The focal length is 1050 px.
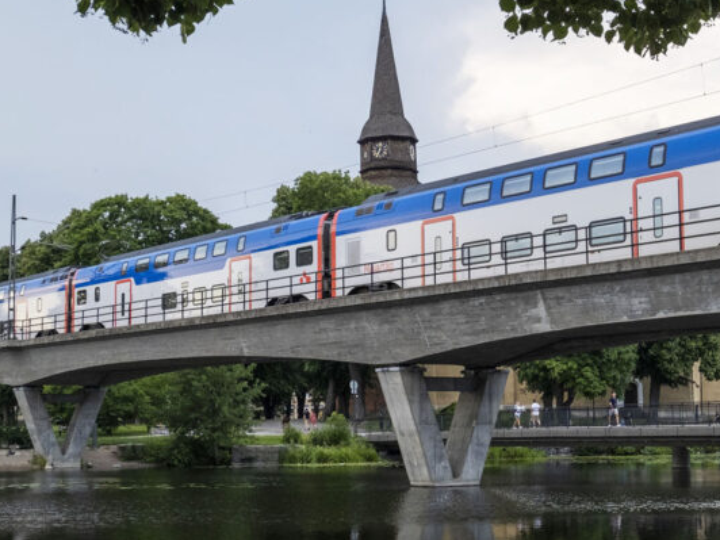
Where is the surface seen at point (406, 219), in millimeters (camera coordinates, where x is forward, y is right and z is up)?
(31819, 1393, 1493)

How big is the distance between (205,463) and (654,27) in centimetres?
4501

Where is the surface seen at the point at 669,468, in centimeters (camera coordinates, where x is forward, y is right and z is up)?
(4891, 1431, -924)

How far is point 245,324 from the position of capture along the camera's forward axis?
117ft

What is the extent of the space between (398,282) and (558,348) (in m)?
5.12

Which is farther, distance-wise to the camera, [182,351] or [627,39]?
[182,351]

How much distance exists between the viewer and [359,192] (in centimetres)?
6982

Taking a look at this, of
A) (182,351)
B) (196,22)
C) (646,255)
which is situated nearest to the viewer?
(196,22)

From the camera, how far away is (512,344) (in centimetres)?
2912

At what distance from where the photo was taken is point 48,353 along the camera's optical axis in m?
46.4

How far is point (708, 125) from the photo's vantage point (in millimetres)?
25240

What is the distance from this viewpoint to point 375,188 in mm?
74279

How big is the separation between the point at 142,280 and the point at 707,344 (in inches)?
1521

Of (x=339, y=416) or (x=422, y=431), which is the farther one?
(x=339, y=416)

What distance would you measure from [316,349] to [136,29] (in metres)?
25.5

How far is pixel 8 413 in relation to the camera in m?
69.7

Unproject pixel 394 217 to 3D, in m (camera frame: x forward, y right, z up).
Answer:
(32.22, 1.04, 1.59)

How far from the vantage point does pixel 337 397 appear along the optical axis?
68.1m

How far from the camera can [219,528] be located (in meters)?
21.3

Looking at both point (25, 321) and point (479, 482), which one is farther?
point (25, 321)

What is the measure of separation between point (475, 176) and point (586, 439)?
1731cm

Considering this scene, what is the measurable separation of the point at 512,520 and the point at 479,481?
12.1 metres

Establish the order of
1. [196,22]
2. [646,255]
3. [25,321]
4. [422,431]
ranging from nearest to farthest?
[196,22] < [646,255] < [422,431] < [25,321]
